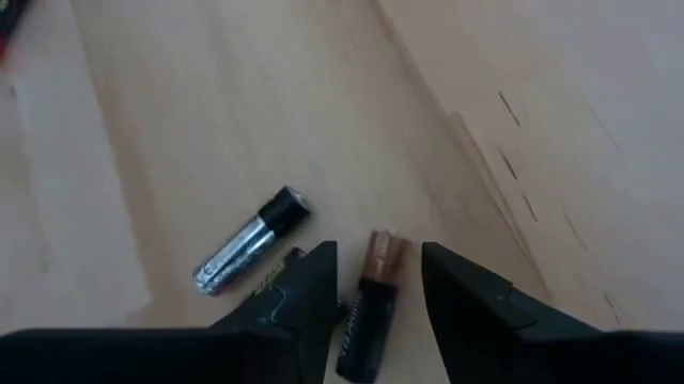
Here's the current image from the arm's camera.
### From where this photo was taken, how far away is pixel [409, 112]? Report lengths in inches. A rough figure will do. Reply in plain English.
Pixel [409, 112] lies at roughly 5 inches from the camera.

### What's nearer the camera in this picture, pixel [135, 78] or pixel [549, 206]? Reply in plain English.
Between pixel [549, 206] and pixel [135, 78], the nearer to the camera turns out to be pixel [549, 206].

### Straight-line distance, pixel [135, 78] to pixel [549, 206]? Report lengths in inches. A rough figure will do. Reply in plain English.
The 3D distance between pixel [135, 78] and pixel [549, 206] comes to 7 inches.

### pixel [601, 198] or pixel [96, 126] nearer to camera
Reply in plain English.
Of pixel [601, 198] and pixel [96, 126], the lower depth value goes to pixel [601, 198].

